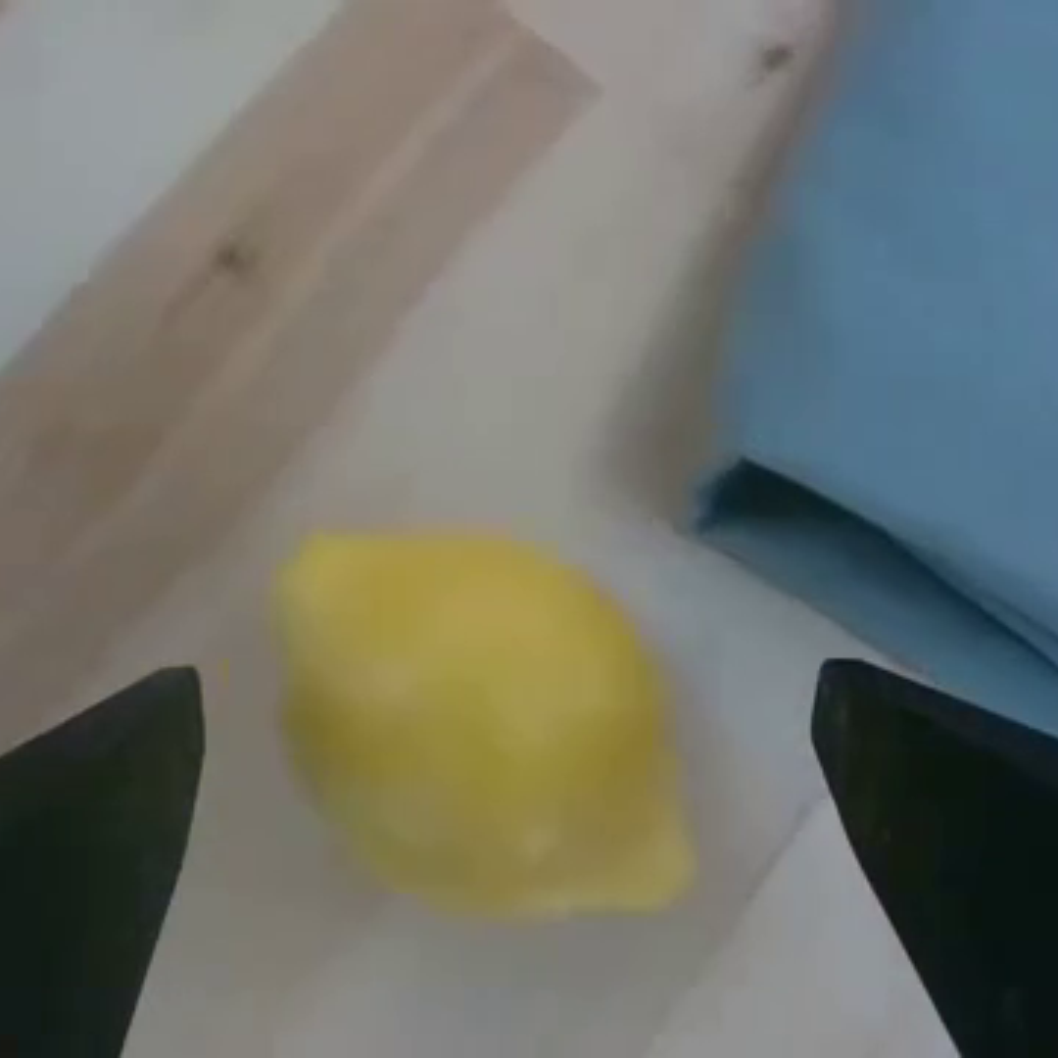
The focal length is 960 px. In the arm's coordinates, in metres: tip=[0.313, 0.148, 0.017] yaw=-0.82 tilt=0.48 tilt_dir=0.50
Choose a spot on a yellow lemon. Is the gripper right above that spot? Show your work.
Yellow lemon: pixel (486, 721)
Spot straight below the gripper: (492, 689)
Gap right in the image ≈ -0.001 m
Gap up in the image ≈ -0.004 m
Image right, in the arm's axes = (cos(yaw), sin(yaw)) = (cos(-0.82), sin(-0.82)) = (0.682, -0.731)
Image up, in the arm's axes = (-sin(yaw), cos(yaw)) = (0.731, 0.682)
Move = gap right * image right + gap up * image up = -0.001 * (0.682, -0.731) + (-0.004) * (0.731, 0.682) = (-0.004, -0.002) m
Target = tip + move = (0.313, 0.148) + (-0.004, -0.002) = (0.309, 0.146) m
Distance to move = sqrt((-0.004)^2 + (-0.002)^2) = 0.004 m
Lined up (within 0.02 m)? 0.004 < 0.02, so yes
